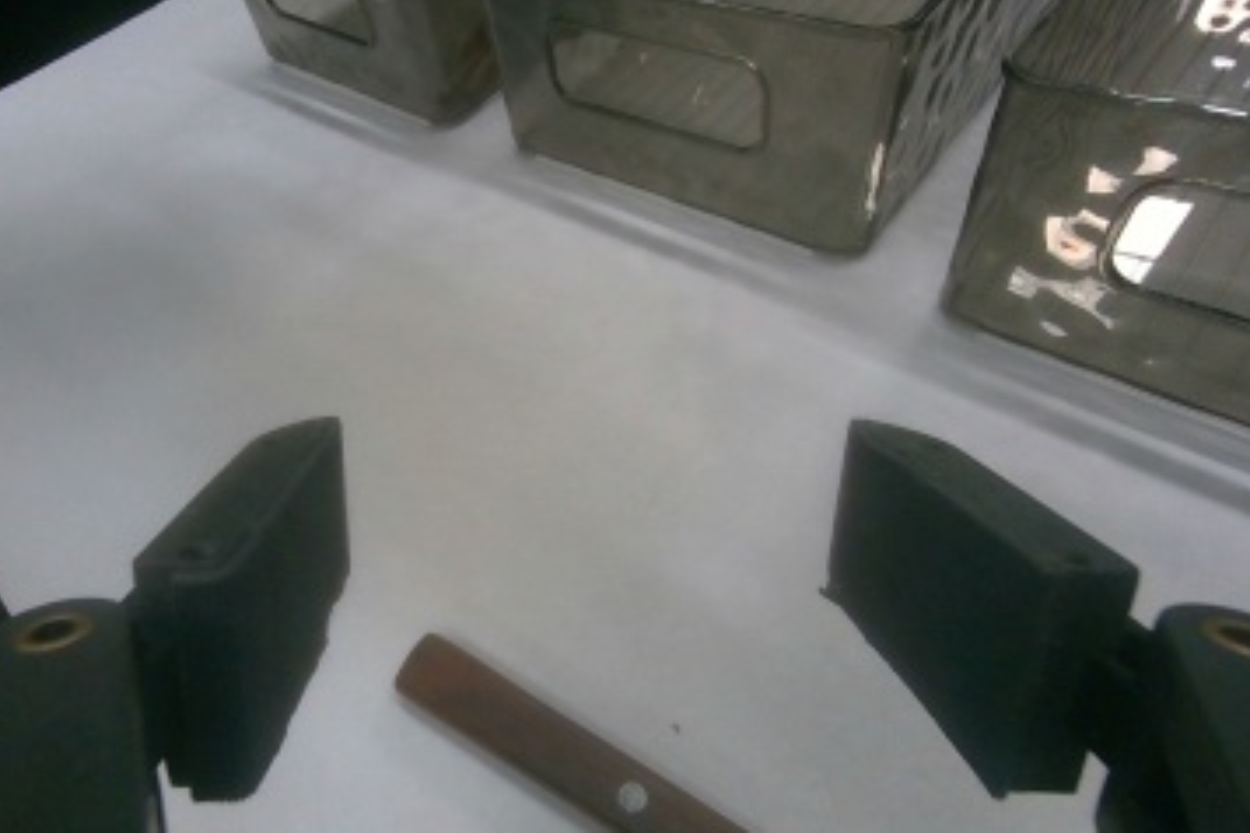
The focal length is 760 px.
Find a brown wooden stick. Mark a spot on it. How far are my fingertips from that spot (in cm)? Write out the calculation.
Where the fingertips would meet: at (580, 458), depth ≈ 11.2 cm
Brown wooden stick: at (453, 684), depth ≈ 17.7 cm
Forward = object depth − fingertip depth = 17.7 − 11.2 = 6.5 cm
Right of the fingertips ≈ -2.4 cm
Down from the fingertips ≈ 5.6 cm
Straight-line distance = √(forward² + right² + down²) = √(6.5² + (-2.4)² + 5.6²) = 8.9 cm
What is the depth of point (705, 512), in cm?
20.2
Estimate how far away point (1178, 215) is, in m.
0.164
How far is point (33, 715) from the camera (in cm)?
5.5
